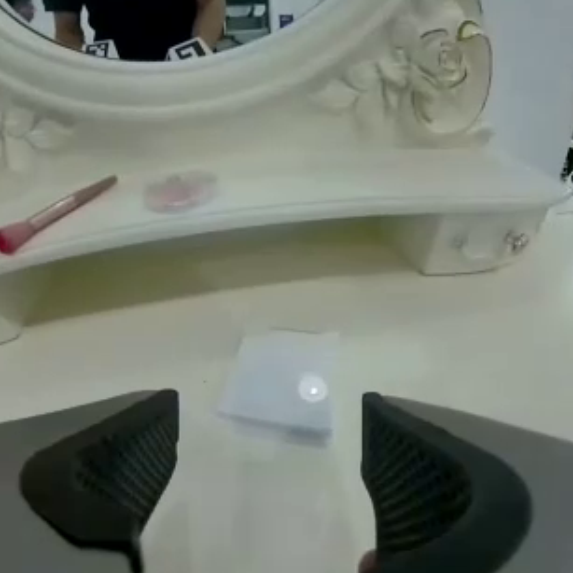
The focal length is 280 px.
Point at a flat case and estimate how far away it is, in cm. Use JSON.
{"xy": [288, 381], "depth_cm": 17.8}
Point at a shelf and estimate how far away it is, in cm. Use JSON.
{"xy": [374, 208], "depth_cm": 18.4}
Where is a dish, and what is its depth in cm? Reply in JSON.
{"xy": [181, 189], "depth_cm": 19.9}
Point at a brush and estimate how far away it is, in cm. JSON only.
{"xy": [56, 215], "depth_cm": 18.2}
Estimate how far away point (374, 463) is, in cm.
7.6
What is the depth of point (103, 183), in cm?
22.2
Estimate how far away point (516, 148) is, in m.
0.322
